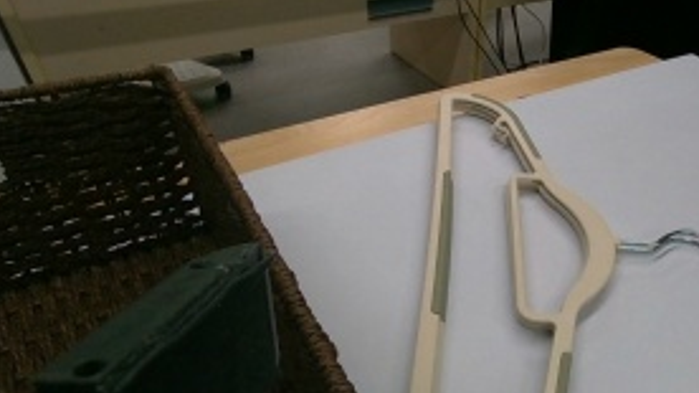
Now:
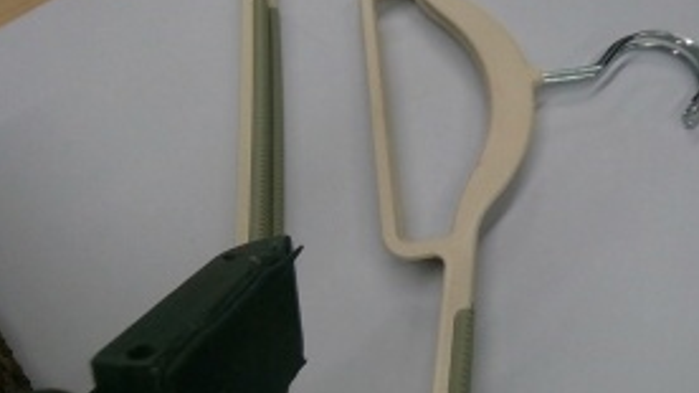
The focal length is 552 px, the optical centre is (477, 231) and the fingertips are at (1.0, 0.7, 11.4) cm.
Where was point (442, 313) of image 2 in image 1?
[552, 355]
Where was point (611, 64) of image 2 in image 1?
[663, 246]
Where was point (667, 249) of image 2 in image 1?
out of view
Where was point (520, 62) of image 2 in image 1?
[607, 232]
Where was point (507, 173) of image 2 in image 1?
[597, 288]
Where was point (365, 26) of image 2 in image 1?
[512, 199]
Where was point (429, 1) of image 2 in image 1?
[551, 192]
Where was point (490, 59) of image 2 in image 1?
[588, 228]
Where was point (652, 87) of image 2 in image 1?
[689, 264]
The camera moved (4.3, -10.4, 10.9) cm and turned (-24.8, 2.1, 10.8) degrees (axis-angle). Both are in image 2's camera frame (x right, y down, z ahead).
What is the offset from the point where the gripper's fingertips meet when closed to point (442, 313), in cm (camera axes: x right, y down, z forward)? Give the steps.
Match in image 1: (552, 355)
Lens distortion: small
Without the rotation = (552, 355) rotated by (24.8, -2.1, -10.8) degrees = (531, 99)
Parallax in y = 99 - 313 = -214 px
Pixels from centre = 99 - 231 = -132 px
Depth = (focal length * move down - pixels from centre * move ahead) / parallax = (552 * (-10.4) - (-132) * 10.9) / (-214) = (-5740.8 - (-1438.8)) / (-214) = -4302 / (-214) = 20.1 cm
Right of the camera = (x - centre x) * depth / focal length = (442 - 477) * 20.1 / 552 = -1.3 cm
Down from the camera = (y - centre y) * depth / focal length = (313 - 231) * 20.1 / 552 = 3.0 cm
From the fingertips = (right, down, depth) - fingertips = (-1.3, 3.0, 20.1) - (1.0, 0.7, 11.4) = (-2.3, 2.3, 8.7) cm
Between the fingers? no
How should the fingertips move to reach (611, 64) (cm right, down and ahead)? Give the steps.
Match in image 1: (663, 246)
Lens distortion: small
Without the rotation = (663, 246) rotated by (24.8, -2.1, -10.8) degrees = (634, -42)
Parallax in y = -42 - 64 = -106 px
Pixels from centre = -42 - 231 = -273 px
Depth = (focal length * move down - pixels from centre * move ahead) / parallax = (552 * (-10.4) - (-273) * 10.9) / (-106) = (-5740.8 - (-2975.7)) / (-106) = -2765.1 / (-106) = 26.1 cm
Right of the camera = (x - centre x) * depth / focal length = (611 - 477) * 26.1 / 552 = 6.3 cm
Down from the camera = (y - centre y) * depth / focal length = (64 - 231) * 26.1 / 552 = -7.9 cm
From the fingertips = (right, down, depth) - fingertips = (6.3, -7.9, 26.1) - (1.0, 0.7, 11.4) = (5.3, -8.6, 14.7) cm
Between the fingers? no
